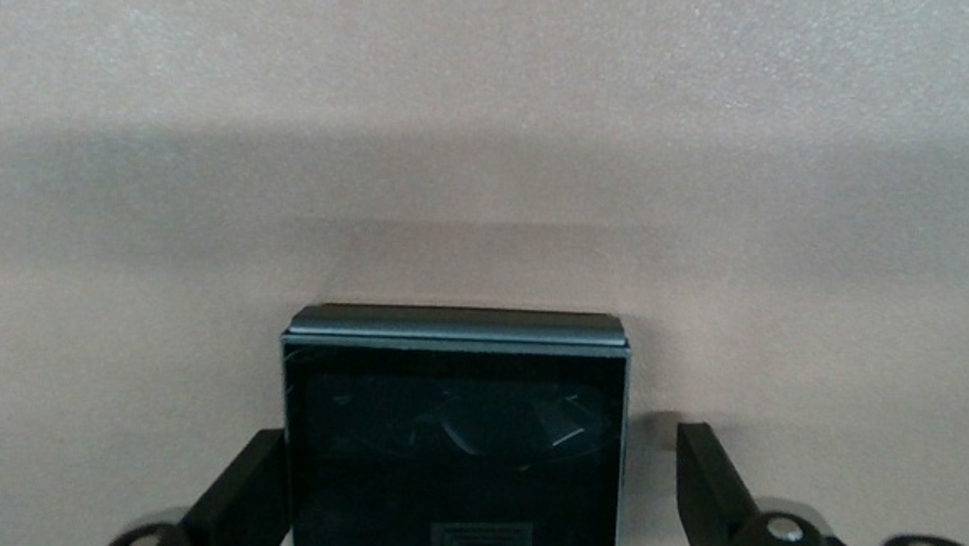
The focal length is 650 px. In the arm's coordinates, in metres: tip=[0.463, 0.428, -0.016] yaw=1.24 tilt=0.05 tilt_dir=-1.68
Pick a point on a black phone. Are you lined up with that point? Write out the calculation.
Black phone: pixel (454, 451)
Where the gripper would land: (486, 437)
Gap right in the picture ≈ -0.003 m
Gap up in the picture ≈ 0.012 m, ignoring height (the point only appears below the landing spot because of the viewpoint)
Picture right, in the arm's axes = (cos(yaw), sin(yaw)) = (cos(1.24), sin(1.24)) = (0.325, 0.946)
Picture up, in the arm's axes = (-sin(yaw), cos(yaw)) = (-0.946, 0.325)
Move = gap right × picture right + gap up × picture up = -0.003 × (0.325, 0.946) + 0.012 × (-0.946, 0.325) = (-0.012, 0.001) m
New position = tip + move = (0.463, 0.428) + (-0.012, 0.001) = (0.451, 0.429) m
Length of the move = √((-0.012)² + 0.001²) = 0.012 m
Lined up (within 0.02 m)? 0.012 < 0.02, so yes
